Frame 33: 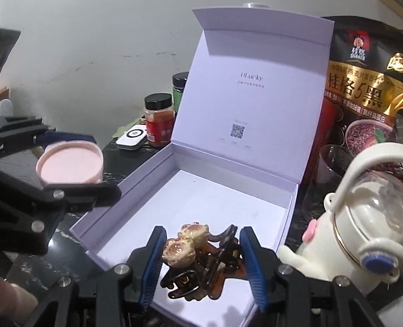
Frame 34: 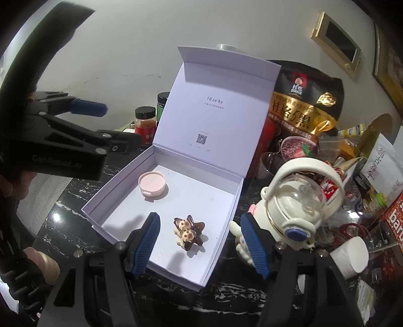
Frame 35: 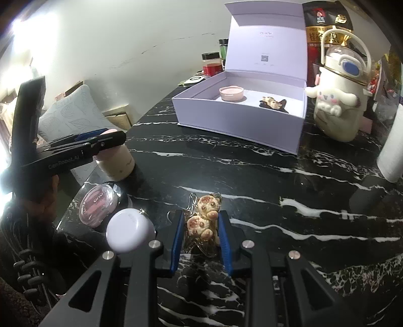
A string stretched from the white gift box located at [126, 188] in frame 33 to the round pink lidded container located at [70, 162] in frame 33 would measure 5.6 inches.
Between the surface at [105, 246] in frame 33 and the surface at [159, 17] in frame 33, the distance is 20.0 inches.
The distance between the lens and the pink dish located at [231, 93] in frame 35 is 12.1 inches.
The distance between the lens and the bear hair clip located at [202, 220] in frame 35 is 4.5 inches.
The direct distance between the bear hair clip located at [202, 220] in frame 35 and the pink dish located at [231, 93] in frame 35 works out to 11.7 inches.
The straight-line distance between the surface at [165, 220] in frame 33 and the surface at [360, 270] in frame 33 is 9.9 inches.
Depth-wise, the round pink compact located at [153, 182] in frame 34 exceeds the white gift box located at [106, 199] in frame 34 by 2.5 inches.
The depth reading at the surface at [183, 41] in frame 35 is 18.3 inches.
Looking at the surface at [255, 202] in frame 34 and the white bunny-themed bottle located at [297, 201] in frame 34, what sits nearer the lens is the white bunny-themed bottle located at [297, 201] in frame 34.
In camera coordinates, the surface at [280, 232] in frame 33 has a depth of 9.9 inches.
